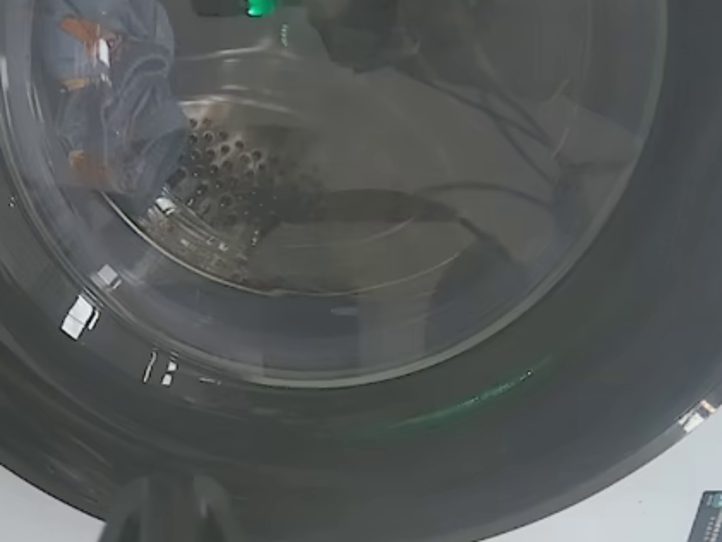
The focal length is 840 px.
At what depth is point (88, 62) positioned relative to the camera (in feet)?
1.30

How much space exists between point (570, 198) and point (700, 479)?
17.9 centimetres

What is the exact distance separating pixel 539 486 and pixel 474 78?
0.607ft

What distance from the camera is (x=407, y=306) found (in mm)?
415

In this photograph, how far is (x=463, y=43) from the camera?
0.38 metres

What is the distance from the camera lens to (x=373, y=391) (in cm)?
40.5

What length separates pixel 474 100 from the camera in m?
0.38

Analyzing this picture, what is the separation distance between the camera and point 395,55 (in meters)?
0.39

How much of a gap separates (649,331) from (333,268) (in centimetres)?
14.2

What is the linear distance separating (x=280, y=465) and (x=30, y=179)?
182 millimetres

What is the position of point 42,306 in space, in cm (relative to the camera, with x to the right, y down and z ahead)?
(-14.8, 1.6, 37.8)

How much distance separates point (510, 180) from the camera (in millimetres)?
388

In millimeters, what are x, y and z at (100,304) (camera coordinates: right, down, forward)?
(-126, 16, 399)

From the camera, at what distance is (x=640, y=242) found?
1.248ft

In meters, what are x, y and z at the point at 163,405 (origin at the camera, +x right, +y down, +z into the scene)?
(-0.094, 0.065, 0.395)

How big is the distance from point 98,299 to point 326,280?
4.44 inches

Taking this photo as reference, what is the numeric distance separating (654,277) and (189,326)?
0.21 metres

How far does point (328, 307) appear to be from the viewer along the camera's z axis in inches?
16.55
